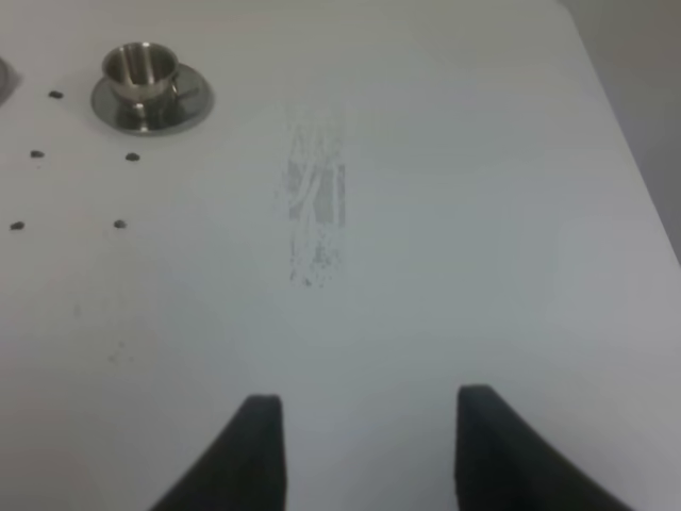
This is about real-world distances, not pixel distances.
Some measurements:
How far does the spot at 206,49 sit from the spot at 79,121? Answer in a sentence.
Going straight from the spot at 79,121 to the spot at 206,49 covers 145 millimeters.
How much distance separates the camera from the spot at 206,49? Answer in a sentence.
By my estimate, the spot at 206,49 is 604 millimeters from the camera.
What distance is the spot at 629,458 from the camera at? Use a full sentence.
The distance from the camera to the spot at 629,458 comes out to 367 millimeters.
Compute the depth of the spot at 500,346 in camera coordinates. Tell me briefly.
The spot at 500,346 is at a depth of 410 millimeters.
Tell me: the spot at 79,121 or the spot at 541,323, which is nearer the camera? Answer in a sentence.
Between the spot at 541,323 and the spot at 79,121, the nearer to the camera turns out to be the spot at 541,323.
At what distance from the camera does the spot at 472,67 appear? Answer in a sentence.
The distance from the camera to the spot at 472,67 is 609 millimeters.
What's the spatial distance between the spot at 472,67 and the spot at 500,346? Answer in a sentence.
Between the spot at 472,67 and the spot at 500,346, the distance is 311 millimeters.
